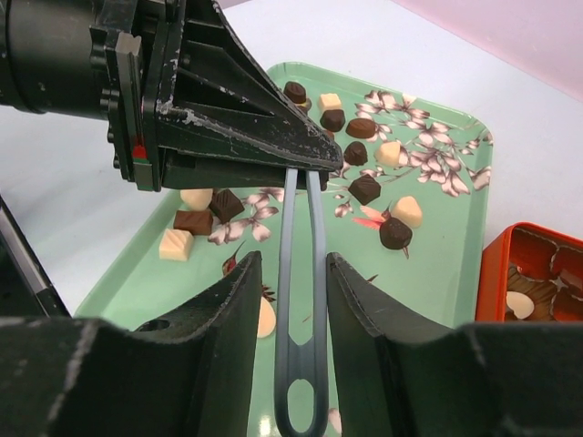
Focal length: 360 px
If you stood in front of the camera, facing it, which way, left or right, would you turn your head to look straight at the green flowered tray located at <446, 146>?
Answer: left
Does the part of the green flowered tray located at <446, 146> fall inside the right half of the frame?
Answer: yes
